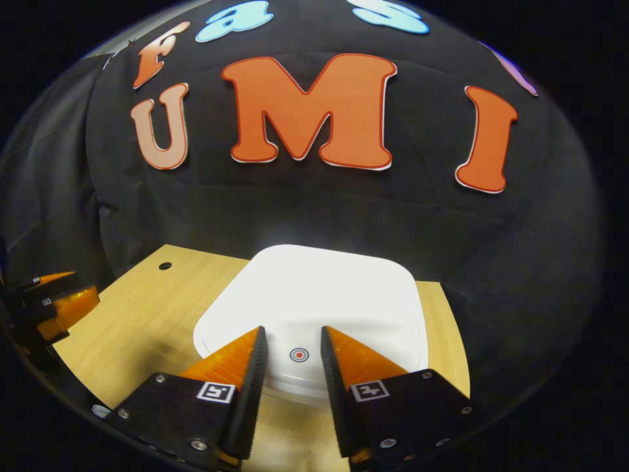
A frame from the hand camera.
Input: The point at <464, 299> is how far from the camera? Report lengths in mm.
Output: approximately 573mm
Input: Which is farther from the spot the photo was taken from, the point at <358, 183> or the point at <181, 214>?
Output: the point at <181, 214>
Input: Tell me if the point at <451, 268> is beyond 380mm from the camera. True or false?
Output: true
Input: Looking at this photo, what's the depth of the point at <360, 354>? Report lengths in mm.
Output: approximately 102mm
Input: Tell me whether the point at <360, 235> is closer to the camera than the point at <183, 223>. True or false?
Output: true
